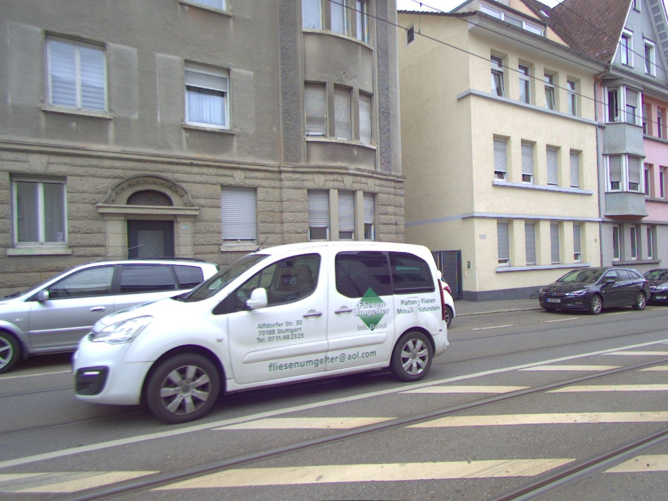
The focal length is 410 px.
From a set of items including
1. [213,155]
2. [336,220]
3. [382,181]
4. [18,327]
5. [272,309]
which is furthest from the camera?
[382,181]

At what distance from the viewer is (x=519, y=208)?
16795 millimetres

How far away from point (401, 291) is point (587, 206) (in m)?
18.1

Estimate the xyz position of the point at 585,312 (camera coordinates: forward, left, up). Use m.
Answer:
(12.32, -7.87, -1.87)

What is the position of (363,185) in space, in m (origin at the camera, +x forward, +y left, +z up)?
(13.36, -0.99, 2.01)

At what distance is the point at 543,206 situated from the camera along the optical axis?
17.5m

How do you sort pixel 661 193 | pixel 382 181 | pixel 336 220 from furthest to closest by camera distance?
pixel 661 193 > pixel 382 181 > pixel 336 220

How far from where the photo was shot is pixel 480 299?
604 inches

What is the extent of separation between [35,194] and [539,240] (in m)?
17.5

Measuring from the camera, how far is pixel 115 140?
10.7 meters

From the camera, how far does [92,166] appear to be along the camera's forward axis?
34.1 feet

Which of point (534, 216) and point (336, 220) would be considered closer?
point (336, 220)

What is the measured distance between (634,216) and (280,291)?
77.7 feet

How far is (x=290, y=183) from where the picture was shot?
41.2ft

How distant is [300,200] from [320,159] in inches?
55.6

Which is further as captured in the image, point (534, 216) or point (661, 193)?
point (661, 193)

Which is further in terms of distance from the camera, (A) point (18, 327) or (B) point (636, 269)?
(B) point (636, 269)

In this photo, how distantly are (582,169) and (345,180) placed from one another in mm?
13091

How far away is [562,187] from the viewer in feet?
59.2

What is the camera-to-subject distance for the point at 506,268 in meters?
16.3

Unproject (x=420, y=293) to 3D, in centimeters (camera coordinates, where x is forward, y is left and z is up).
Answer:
(533, -114, -54)

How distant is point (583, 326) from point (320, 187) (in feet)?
26.7

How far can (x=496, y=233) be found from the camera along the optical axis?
16.5m
